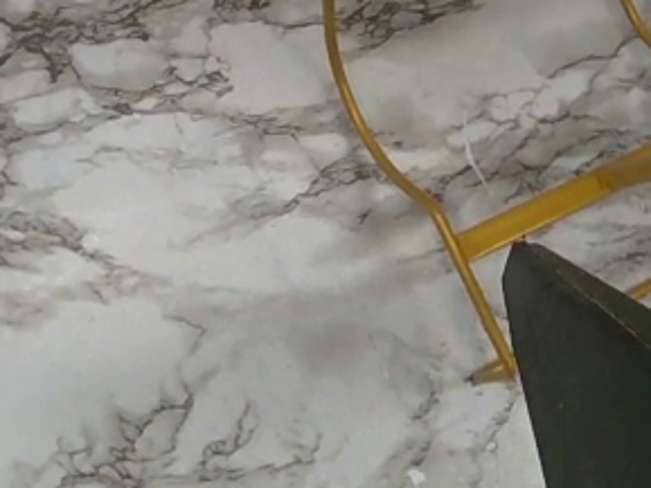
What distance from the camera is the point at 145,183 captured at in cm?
36.6

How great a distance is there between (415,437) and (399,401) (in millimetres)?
16

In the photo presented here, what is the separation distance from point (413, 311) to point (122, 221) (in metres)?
0.129

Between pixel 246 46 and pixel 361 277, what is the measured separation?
0.112 m

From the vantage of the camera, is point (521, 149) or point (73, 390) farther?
point (521, 149)

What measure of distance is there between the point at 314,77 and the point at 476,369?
145 mm

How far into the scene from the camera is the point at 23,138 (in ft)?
1.168

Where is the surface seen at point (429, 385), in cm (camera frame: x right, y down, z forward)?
(4.3, 5.9, 38.6)

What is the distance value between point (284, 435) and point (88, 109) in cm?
15.8

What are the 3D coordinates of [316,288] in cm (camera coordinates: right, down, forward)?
(-0.4, 1.8, 37.8)

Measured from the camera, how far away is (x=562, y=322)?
0.409 feet

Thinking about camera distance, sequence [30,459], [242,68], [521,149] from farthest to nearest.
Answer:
[521,149] → [242,68] → [30,459]

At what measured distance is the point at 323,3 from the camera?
387 millimetres

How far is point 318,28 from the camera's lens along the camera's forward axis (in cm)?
38.6

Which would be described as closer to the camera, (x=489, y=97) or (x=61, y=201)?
(x=61, y=201)

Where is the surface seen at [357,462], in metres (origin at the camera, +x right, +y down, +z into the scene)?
(0.012, 0.089, 0.377)

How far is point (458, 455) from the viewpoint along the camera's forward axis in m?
0.387

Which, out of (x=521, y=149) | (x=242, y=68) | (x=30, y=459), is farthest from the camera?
(x=521, y=149)

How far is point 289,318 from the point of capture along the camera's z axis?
1.230 ft

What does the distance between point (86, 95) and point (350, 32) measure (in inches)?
4.68

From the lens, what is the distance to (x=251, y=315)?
371 mm

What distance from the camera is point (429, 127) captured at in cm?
39.4
